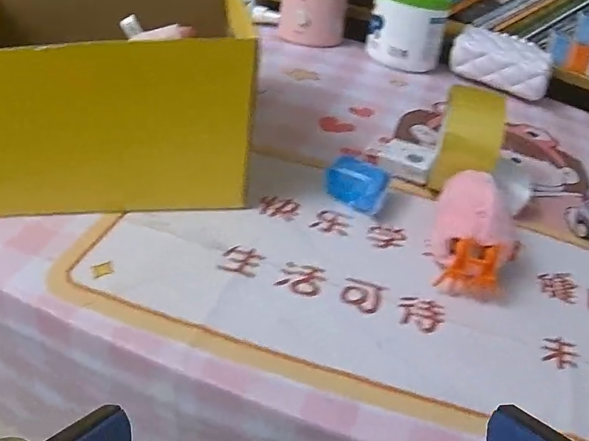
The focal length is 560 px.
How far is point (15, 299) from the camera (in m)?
0.287
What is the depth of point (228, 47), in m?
0.292
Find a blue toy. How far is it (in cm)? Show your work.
Pixel: (357, 184)
Edge pixels: (327, 168), (384, 199)
Span in pixels = sqrt((384 - 327)**2 + (199 - 168)**2) = 65 px
Real span ~ 4.7 cm
Depth = focal length * real span / span in pixels = 560 * 4.7 / 65 = 40.5 cm
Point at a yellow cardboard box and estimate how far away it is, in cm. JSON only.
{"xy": [74, 135], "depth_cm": 30.7}
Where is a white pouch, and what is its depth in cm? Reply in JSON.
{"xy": [501, 64], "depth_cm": 60.5}
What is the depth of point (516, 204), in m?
0.398
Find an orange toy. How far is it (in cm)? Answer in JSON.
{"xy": [471, 264], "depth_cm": 31.3}
